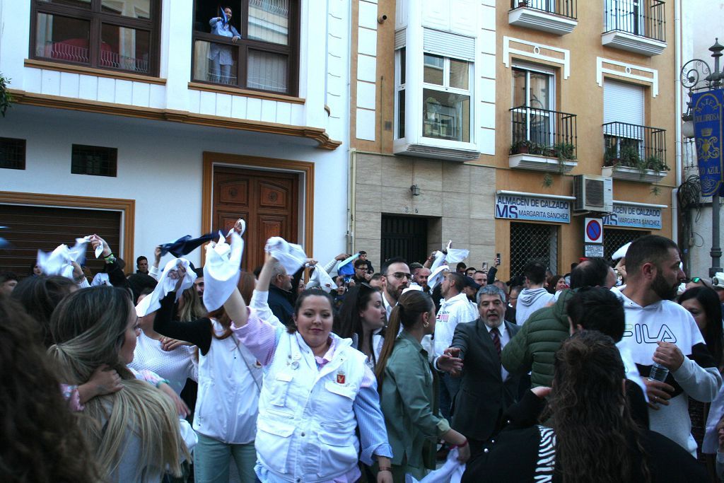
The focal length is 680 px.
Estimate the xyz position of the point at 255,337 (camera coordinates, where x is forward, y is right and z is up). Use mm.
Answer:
(3805, -593, -536)

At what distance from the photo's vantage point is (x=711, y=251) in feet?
43.1

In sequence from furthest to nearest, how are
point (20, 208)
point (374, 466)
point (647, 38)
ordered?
point (647, 38) → point (20, 208) → point (374, 466)

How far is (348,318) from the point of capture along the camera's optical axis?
512 cm

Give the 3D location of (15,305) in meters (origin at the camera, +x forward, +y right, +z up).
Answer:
(1.40, -0.71, -0.13)

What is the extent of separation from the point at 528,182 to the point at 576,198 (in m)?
1.43

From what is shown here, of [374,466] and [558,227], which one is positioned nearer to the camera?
[374,466]

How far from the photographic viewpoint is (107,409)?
7.91 feet

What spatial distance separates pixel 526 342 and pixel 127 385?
2.75 metres

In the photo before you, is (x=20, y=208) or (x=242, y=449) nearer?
(x=242, y=449)

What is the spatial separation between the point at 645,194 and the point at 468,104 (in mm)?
6240

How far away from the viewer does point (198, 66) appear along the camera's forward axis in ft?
40.5

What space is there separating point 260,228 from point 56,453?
12257mm

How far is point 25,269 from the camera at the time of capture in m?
11.3

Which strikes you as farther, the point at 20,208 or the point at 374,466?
the point at 20,208

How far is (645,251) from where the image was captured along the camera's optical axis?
395cm

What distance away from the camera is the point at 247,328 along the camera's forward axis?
12.3 feet

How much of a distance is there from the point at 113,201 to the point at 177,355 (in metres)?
7.92

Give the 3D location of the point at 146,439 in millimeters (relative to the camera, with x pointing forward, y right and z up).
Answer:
(2420, -766, -702)

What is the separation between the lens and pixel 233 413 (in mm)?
4227

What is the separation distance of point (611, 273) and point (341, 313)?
8.98 ft

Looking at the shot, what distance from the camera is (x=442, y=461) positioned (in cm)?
699

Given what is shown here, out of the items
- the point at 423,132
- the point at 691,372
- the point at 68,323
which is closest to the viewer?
the point at 68,323
